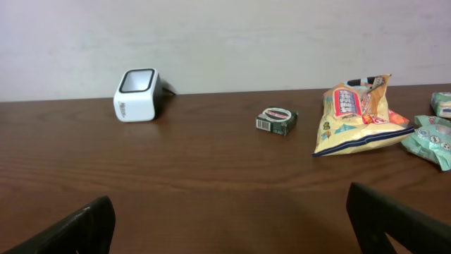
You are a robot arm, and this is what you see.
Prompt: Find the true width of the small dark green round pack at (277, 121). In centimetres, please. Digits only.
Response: 7.1

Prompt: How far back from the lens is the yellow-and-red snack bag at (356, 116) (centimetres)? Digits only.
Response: 37.3

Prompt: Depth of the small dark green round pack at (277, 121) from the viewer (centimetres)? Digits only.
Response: 43.2

